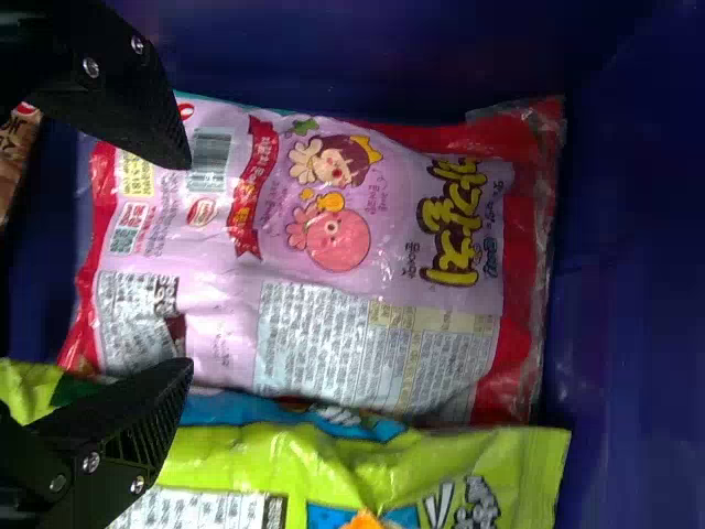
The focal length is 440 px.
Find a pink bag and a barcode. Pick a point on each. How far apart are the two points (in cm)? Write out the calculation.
Pink bag: at (376, 277), depth ≈ 18.0 cm
Barcode: at (213, 161), depth ≈ 18.7 cm
Offset across the image ≈ 8.6 cm
Depth offset = 18.7 - 18.0 = 0.7 cm
Straight-line distance = √(offset across the image² + depth offset²) = √(8.6² + 0.7²) = 8.6 cm
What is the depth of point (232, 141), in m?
0.19
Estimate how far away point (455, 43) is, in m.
0.18
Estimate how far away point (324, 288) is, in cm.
17.9
